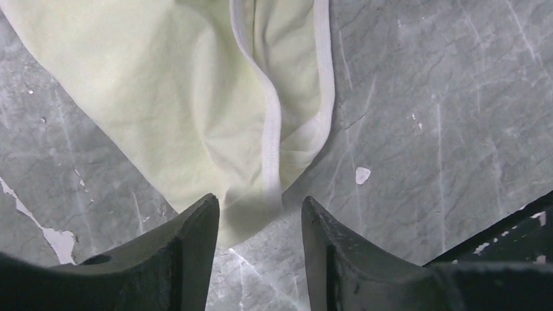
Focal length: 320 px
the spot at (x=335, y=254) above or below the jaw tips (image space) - Below.
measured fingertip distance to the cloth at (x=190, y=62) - 7 cm.
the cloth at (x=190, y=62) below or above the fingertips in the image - Above.
